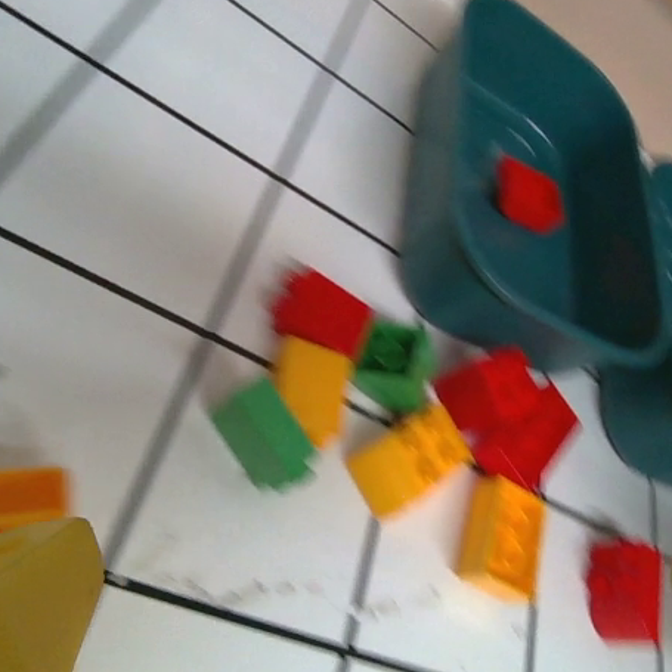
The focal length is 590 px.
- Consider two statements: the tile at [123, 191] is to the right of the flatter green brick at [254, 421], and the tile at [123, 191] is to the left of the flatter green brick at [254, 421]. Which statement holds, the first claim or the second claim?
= the second claim
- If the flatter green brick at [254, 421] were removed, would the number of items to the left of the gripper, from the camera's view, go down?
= yes
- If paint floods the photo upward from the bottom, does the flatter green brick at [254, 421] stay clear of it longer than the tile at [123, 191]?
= no
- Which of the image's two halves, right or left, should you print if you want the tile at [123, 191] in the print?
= left
